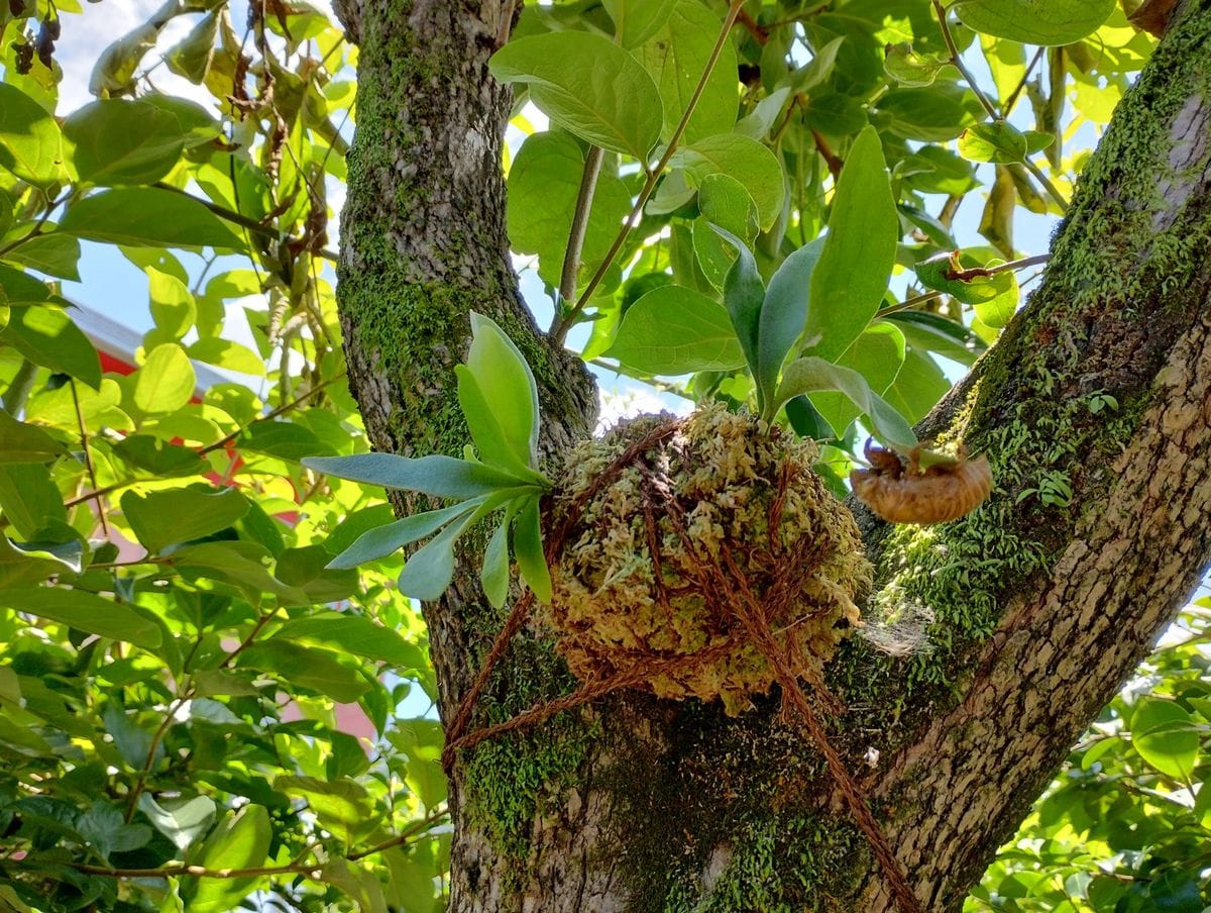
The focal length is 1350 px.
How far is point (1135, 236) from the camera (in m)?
0.706
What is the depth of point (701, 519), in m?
0.655
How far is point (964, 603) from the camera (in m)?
0.690
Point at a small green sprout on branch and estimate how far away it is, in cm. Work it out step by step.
Position in the image: (465, 481)
Opposite edges: (419, 597), (516, 346)
Size in the image = √((516 − 419)² + (597 − 346)²) = 269 px
Actual size ≈ 12.8 cm
Distance = focal length × actual size ÷ size in the image = 1350 × 12.8 ÷ 269 = 64.2 cm
